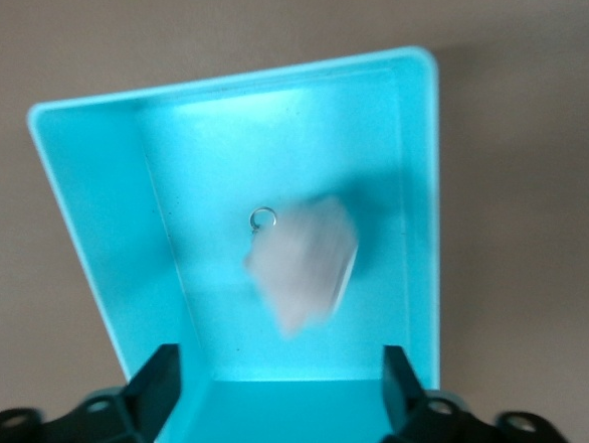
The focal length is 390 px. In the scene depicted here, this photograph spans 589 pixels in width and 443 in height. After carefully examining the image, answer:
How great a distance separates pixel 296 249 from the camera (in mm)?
316

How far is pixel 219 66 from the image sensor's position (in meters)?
0.31

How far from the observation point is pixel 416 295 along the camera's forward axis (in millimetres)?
316

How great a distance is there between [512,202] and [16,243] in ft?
1.56

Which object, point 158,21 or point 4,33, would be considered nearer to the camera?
point 158,21

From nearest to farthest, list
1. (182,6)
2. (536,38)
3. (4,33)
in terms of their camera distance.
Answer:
1. (536,38)
2. (182,6)
3. (4,33)

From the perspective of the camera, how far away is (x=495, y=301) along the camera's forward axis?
35.1cm

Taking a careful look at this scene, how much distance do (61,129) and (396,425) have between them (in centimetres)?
26.5

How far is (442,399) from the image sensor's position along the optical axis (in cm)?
11.9

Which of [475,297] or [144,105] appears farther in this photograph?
[475,297]

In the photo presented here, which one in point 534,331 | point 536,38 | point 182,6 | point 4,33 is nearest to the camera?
point 536,38

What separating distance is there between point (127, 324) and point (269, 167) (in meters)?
0.17

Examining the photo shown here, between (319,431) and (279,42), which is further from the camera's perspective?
(319,431)

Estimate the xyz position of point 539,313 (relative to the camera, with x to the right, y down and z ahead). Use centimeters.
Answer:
(22.6, 8.5, 34.9)

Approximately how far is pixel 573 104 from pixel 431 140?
0.15m

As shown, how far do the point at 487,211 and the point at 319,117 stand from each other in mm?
162

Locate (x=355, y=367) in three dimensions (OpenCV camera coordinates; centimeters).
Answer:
(6.3, 15.2, 40.2)

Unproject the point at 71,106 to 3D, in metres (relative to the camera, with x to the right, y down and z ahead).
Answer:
(-0.137, -0.071, 0.243)

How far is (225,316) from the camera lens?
0.40 metres

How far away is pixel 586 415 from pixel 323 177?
363 mm

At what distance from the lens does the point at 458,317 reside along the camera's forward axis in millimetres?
363

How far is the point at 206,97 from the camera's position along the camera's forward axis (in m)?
0.32

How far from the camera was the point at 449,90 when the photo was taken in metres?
0.29
